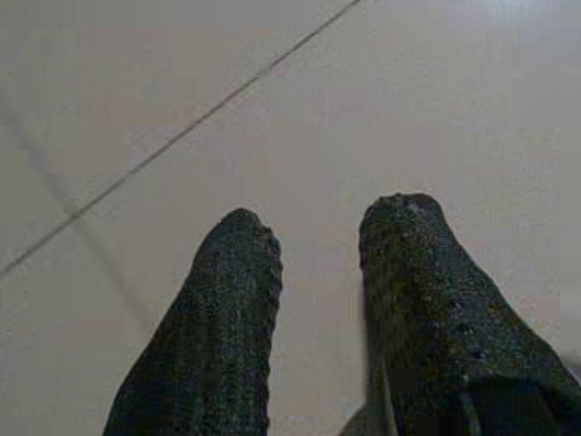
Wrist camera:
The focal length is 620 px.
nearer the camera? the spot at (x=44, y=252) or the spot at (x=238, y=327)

Pretty sure it's the spot at (x=238, y=327).

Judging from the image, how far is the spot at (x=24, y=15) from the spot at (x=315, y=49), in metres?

Estimated: 0.40 m.

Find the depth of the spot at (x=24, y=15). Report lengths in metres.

Approximately 0.80 m.

